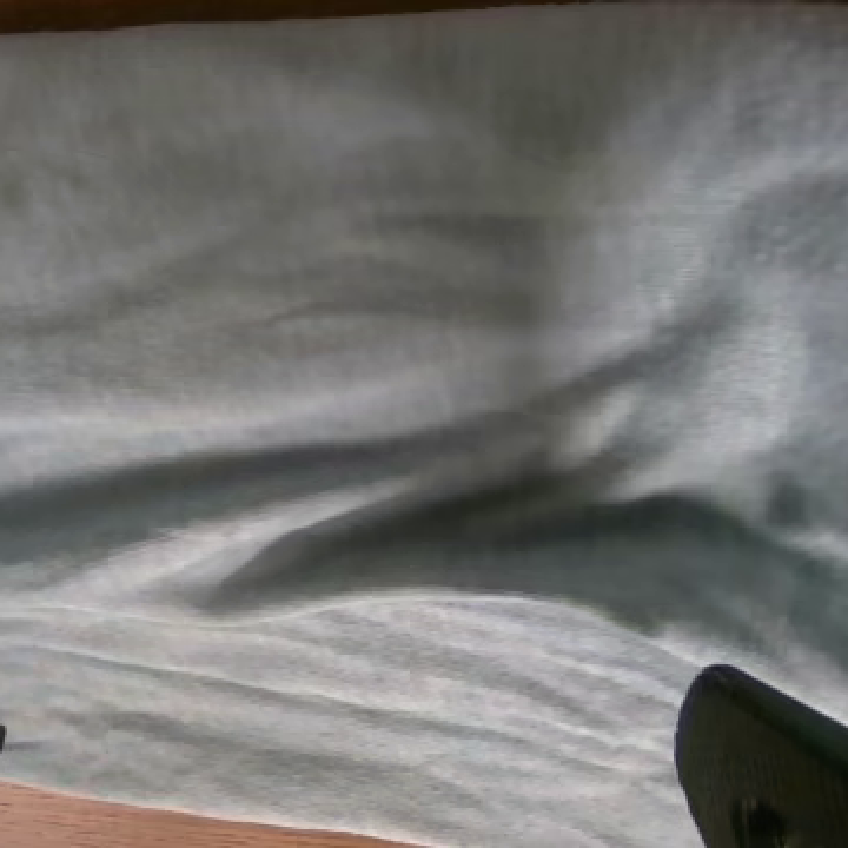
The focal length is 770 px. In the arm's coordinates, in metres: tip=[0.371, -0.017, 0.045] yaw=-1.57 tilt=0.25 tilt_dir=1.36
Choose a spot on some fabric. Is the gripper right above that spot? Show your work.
Fabric: at (338, 385)
Where the gripper would land: (400, 504)
Gap right in the image ≈ -0.012 m
Gap up in the image ≈ 0.023 m
Image right, in the arm's axes = (cos(yaw), sin(yaw)) = (cos(-1.57), sin(-1.57)) = (0.001, -1.000)
Image up, in the arm's axes = (-sin(yaw), cos(yaw)) = (1.000, 0.001)
Move = gap right × image right + gap up × image up = -0.012 × (0.001, -1.000) + 0.023 × (1.000, 0.001) = (0.023, 0.012) m
Goal = tip + move = (0.371, -0.017) + (0.023, 0.012) = (0.394, -0.005) m
Distance to move = √(0.023² + 0.012²) = 0.026 m
Lined up (within 0.02 m)? 0.026 ≥ 0.02, so no
